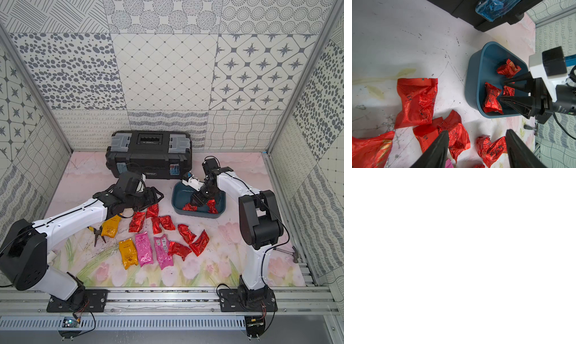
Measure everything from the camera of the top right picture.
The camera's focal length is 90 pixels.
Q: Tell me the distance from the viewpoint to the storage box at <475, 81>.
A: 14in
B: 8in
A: B: 8in
